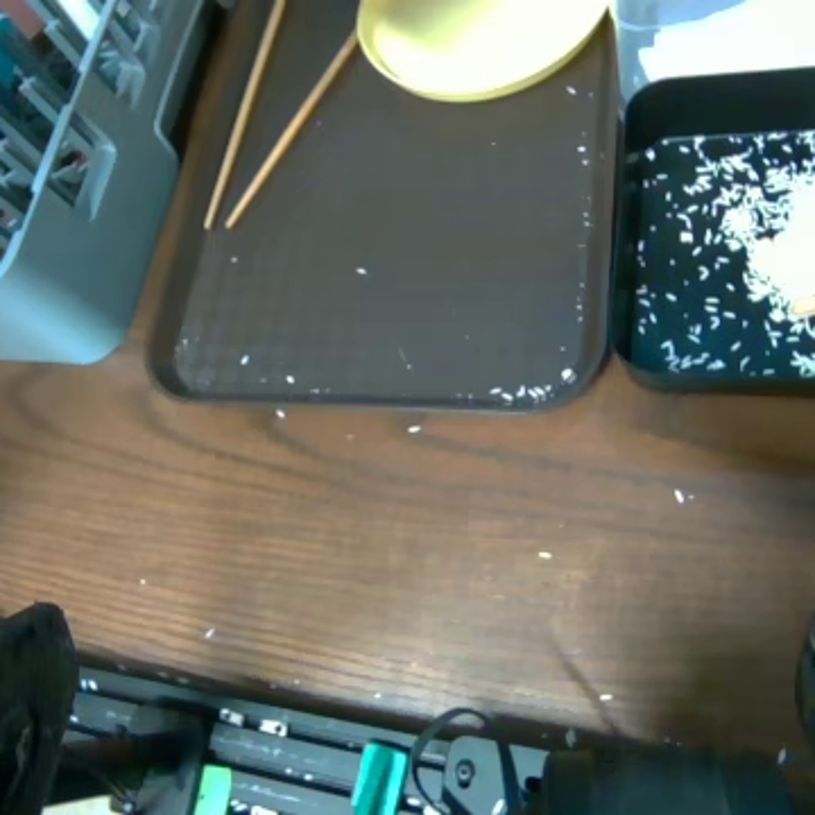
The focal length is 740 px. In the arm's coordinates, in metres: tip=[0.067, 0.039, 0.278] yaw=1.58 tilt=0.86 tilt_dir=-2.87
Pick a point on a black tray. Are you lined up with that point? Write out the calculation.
Black tray: at (777, 121)
Where the gripper would land if it went straight down: (602, 700)
Error right in the image ≈ 0.128 m
Error up in the image ≈ 0.311 m
Image right, in the arm's axes = (cos(yaw), sin(yaw)) = (cos(1.58), sin(1.58)) = (-0.009, 1.000)
Image up, in the arm's axes = (-sin(yaw), cos(yaw)) = (-1.000, -0.009)
Move = error right * image right + error up * image up = 0.128 * (-0.009, 1.000) + 0.311 * (-1.000, -0.009) = (-0.312, 0.125) m
New position = tip + move = (0.067, 0.039) + (-0.312, 0.125) = (-0.245, 0.164) m
Length of the move = sqrt((-0.312)^2 + 0.125^2) = 0.336 m
Lined up (within 0.02 m)? 0.336 >= 0.02, so no
